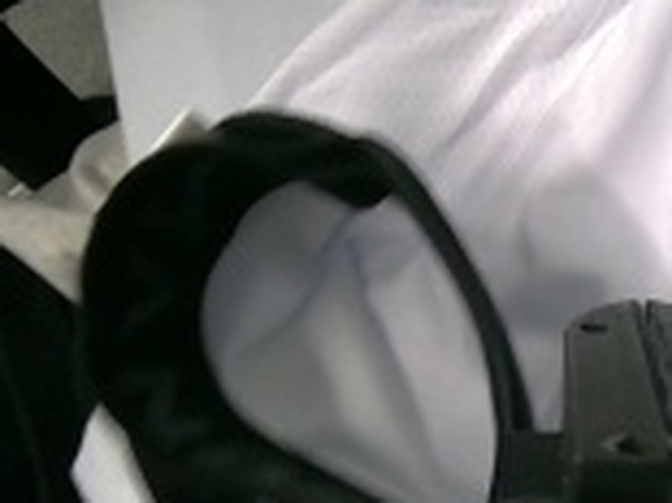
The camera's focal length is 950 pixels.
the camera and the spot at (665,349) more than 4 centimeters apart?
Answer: yes
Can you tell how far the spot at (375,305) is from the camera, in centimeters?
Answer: In this image, the depth of the spot at (375,305) is roughly 20.2 centimeters.
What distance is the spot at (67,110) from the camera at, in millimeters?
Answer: In this image, the depth of the spot at (67,110) is roughly 598 millimeters.
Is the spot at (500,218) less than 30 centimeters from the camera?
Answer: yes
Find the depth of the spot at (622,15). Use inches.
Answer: Measured from the camera, the spot at (622,15) is 7.6 inches away.
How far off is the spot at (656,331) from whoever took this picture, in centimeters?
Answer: Relative to the camera, the spot at (656,331) sits at a depth of 10.3 centimeters.
